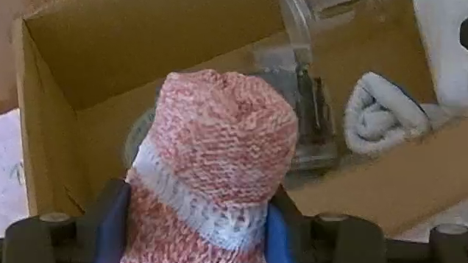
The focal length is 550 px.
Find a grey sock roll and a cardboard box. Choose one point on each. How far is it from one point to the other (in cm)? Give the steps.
Grey sock roll: at (386, 114), depth ≈ 31.8 cm
Cardboard box: at (202, 17), depth ≈ 43.3 cm
Offset in the image plane ≈ 12.9 cm
Depth offset = 43.3 - 31.8 = 11.5 cm
Total distance = √(offset in the image plane² + depth offset²) = √(12.9² + 11.5²) = 17.3 cm
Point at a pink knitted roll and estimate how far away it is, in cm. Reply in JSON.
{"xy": [210, 208], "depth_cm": 12.9}
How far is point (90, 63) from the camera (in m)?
0.43
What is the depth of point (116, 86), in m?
0.45
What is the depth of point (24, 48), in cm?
36.2
